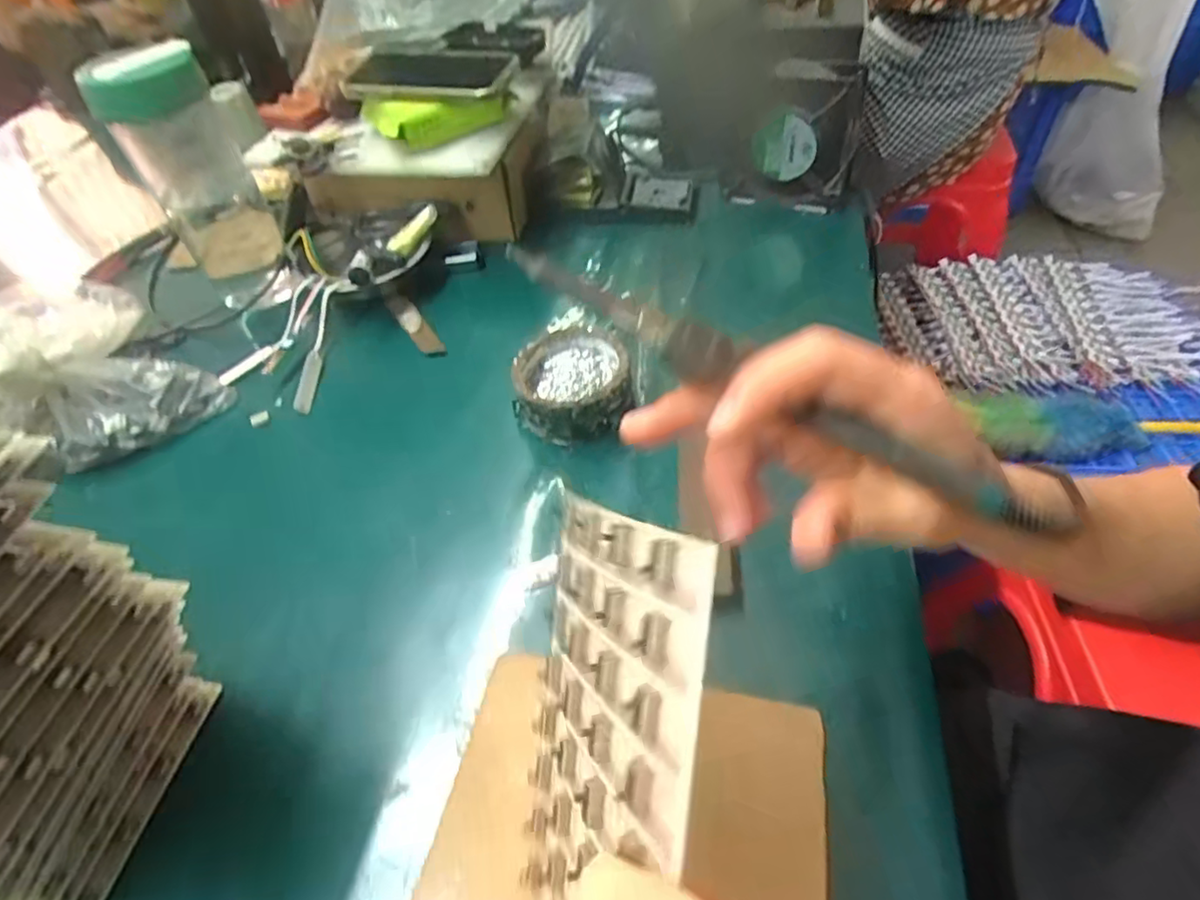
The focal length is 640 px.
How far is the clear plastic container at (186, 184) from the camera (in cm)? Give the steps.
Endpoints: (125, 50), (253, 303)
Real span ~ 24.2 cm
Span in pixels = sqrt((253 - 125)**2 + (303 - 50)**2) = 284 px
Depth = focal length * real span / span in pixels = 640 * 24.2 / 284 = 54.5 cm
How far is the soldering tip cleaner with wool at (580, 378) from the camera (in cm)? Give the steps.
Endpoints: (512, 385), (632, 385)
Real span ~ 8.8 cm
Span in pixels = 632 - 512 = 120 px
Depth = focal length * real span / span in pixels = 640 * 8.8 / 120 = 46.9 cm
